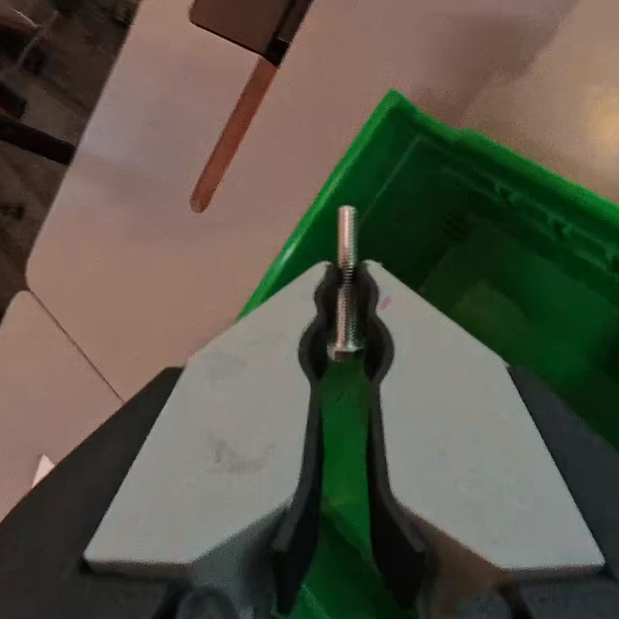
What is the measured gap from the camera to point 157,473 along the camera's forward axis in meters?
0.077

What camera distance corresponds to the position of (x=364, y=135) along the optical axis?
199 millimetres

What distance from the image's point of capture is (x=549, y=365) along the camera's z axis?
243mm

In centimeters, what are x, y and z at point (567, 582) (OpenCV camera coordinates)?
(3.1, 3.2, 6.0)

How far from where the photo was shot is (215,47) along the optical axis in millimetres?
405

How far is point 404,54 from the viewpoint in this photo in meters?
0.311

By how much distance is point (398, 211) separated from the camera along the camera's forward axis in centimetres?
23.4

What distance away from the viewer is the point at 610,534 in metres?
0.064

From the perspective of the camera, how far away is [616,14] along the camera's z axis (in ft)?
0.809

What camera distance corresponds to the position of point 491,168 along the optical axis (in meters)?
0.181
